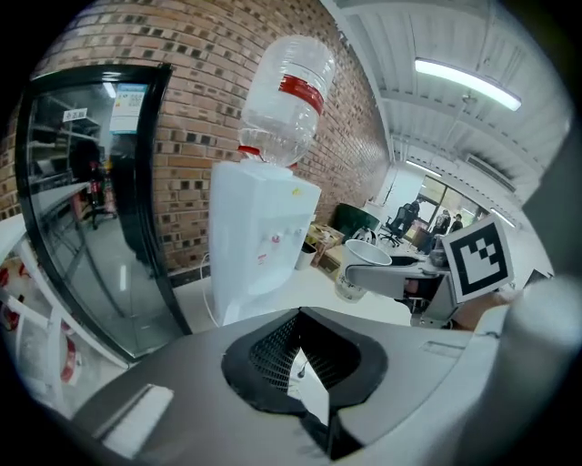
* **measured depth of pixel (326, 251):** 136 centimetres.
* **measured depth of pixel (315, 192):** 45 centimetres.
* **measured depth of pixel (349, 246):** 21 centimetres.
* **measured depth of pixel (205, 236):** 79 centimetres.
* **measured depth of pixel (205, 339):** 5 centimetres.
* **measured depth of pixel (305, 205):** 44 centimetres.
